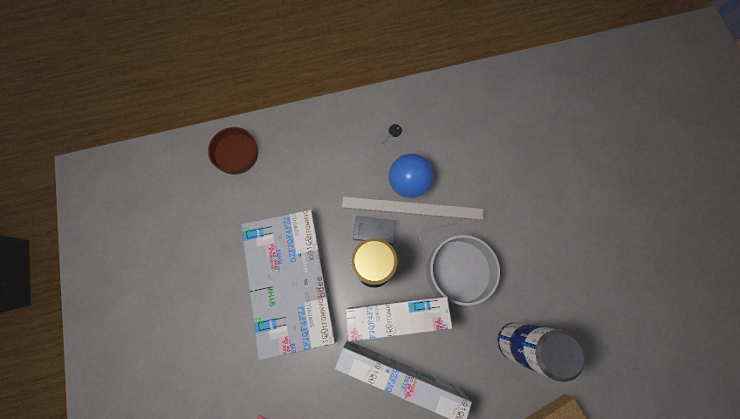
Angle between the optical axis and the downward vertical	14 degrees
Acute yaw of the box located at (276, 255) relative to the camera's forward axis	10 degrees
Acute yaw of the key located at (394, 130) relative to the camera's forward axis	45 degrees
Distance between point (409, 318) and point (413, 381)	3 inches
